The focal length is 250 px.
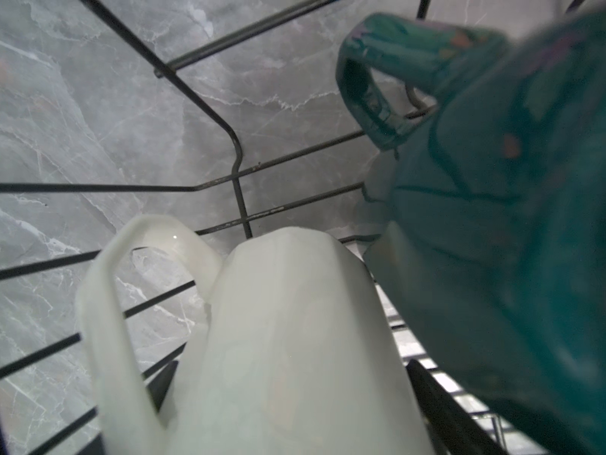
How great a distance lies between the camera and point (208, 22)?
6.60 inches

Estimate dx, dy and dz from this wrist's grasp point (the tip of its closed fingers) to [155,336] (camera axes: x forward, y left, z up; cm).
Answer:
(9.5, 10.9, -2.5)

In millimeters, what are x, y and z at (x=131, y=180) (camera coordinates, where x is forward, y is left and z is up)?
(183, 126, 32)

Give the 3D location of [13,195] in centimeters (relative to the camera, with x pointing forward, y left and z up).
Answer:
(20.0, 23.6, 2.4)

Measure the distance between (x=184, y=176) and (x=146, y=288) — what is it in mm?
84

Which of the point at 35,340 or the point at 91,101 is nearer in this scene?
the point at 91,101

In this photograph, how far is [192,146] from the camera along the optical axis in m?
0.175

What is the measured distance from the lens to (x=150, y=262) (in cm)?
18.5

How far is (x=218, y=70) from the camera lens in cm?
16.9

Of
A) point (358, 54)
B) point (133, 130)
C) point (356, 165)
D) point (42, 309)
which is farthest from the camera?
point (42, 309)

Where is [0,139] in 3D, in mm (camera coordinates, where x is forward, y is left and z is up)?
(198, 244, 66)

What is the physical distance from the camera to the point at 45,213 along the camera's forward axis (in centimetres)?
19.6

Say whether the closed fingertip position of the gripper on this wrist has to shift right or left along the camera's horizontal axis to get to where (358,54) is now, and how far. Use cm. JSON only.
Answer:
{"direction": "right", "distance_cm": 2.0}

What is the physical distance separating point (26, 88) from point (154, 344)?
21.0cm

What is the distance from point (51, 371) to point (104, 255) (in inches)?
9.29

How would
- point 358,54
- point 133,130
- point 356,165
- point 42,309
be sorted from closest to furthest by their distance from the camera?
point 358,54, point 356,165, point 133,130, point 42,309

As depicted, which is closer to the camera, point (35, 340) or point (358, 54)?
point (358, 54)

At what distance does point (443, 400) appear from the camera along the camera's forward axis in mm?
75

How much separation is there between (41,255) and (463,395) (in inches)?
12.73

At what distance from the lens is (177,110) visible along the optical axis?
0.573 feet

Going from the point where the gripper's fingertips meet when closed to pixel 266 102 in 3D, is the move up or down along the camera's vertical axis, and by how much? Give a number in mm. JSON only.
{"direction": "up", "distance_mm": 128}

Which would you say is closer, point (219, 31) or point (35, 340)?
point (219, 31)

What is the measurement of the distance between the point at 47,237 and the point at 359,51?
0.848 ft

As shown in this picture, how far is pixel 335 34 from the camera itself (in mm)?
157

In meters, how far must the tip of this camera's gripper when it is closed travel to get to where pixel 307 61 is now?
0.164

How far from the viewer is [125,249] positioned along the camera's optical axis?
7.2 centimetres

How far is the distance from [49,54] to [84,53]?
32 millimetres
